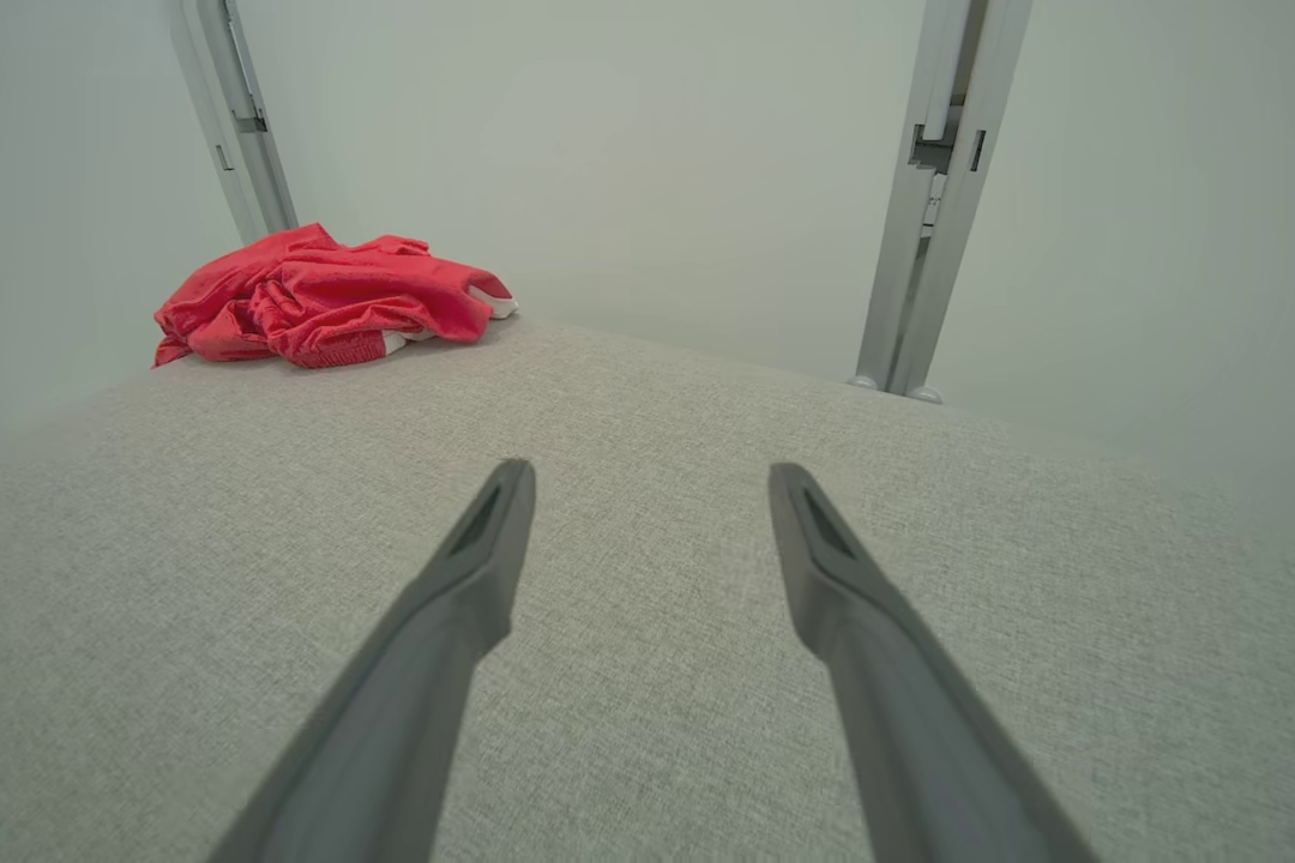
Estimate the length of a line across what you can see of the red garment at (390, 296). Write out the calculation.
True size ≈ 27.4 cm
Edges: (173, 296), (510, 296)
Size in pixels = 510 − 173 = 337 px
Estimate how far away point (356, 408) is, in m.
0.37
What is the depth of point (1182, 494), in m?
0.29
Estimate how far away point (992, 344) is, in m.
0.61
